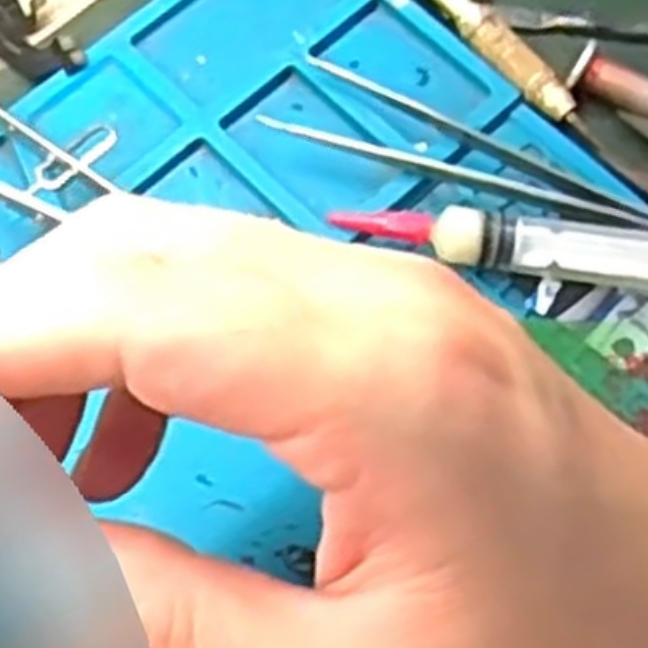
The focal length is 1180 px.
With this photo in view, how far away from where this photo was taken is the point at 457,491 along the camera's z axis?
16.4 cm

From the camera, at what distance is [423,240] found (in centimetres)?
29.2

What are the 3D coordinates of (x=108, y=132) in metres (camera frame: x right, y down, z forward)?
(-0.056, -0.050, 0.302)

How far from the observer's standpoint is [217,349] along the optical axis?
16.1 cm

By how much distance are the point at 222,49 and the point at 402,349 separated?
175 mm

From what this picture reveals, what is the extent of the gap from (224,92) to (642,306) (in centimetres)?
11.9

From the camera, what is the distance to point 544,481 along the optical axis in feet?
0.55

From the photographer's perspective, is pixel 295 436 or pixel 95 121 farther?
pixel 95 121

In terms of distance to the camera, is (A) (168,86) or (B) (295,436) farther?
(A) (168,86)

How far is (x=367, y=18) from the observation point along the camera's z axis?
325mm

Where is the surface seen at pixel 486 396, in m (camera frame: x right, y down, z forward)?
(0.022, 0.010, 0.166)

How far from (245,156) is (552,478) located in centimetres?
15.9

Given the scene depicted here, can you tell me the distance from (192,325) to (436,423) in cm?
3.6

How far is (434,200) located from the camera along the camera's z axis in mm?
307

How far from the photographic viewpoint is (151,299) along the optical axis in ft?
0.54

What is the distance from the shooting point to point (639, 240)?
0.29 m

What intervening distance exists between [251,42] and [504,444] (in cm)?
18.3

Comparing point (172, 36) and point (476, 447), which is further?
point (172, 36)

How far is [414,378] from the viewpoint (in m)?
0.16

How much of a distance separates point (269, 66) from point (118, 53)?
1.59 inches

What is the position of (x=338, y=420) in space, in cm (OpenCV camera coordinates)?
(0.2, 1.3, 16.2)
